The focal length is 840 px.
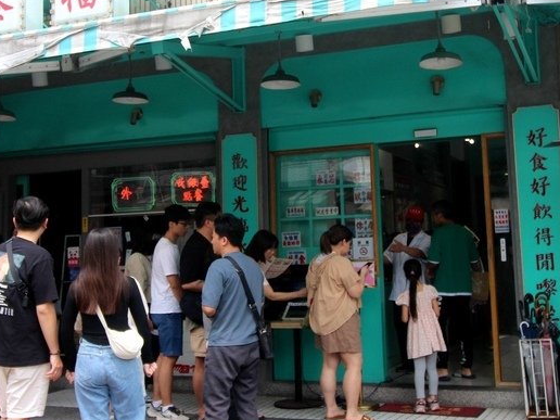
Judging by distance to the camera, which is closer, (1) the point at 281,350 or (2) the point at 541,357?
(2) the point at 541,357

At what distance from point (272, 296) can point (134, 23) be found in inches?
104

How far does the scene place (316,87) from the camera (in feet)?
28.9

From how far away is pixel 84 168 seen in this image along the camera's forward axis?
33.5ft

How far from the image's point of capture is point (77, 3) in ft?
25.8

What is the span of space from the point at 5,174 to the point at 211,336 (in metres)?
5.64

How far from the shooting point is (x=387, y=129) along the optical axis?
8.61 metres

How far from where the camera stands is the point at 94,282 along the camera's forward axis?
5.35m

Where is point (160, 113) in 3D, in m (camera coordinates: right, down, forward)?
(-1.37, -1.10, 9.57)

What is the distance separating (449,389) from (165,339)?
8.95ft

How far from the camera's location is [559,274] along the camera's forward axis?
7671mm

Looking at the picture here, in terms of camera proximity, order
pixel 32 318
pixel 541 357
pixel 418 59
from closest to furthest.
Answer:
pixel 32 318 → pixel 541 357 → pixel 418 59

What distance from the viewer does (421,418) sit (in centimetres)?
749

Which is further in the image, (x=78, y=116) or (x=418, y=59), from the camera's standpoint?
(x=78, y=116)

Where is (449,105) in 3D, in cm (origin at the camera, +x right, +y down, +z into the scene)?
(166, -102, 822)

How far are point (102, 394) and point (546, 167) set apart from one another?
453cm

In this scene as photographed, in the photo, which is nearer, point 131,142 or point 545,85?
point 545,85

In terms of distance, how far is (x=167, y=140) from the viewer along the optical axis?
9.64m

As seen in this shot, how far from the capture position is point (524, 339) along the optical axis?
7147 millimetres

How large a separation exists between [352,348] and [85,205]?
4.40 meters

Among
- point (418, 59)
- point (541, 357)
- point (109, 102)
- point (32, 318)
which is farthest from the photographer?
point (109, 102)

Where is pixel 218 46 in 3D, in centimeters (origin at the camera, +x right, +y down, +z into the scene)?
(-65, -173, 881)

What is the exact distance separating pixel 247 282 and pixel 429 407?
8.34 ft
